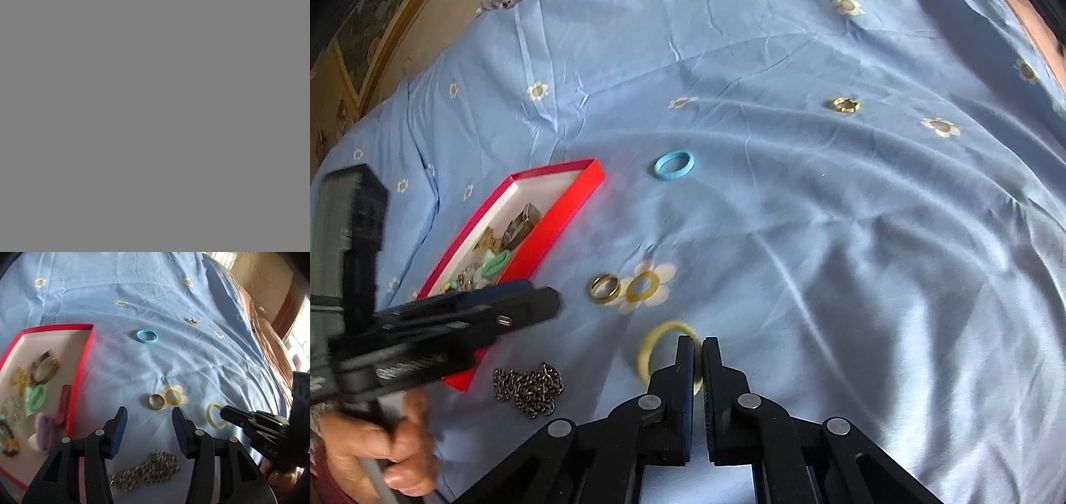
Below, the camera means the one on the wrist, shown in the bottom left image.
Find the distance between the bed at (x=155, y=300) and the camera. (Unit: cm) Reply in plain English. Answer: I'd estimate 34.2 cm.
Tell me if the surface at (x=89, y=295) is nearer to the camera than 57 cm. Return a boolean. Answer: true
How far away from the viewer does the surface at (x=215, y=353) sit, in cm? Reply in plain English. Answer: Roughly 24.7 cm.
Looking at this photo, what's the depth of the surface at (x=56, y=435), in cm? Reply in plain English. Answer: About 9.5 cm from the camera.
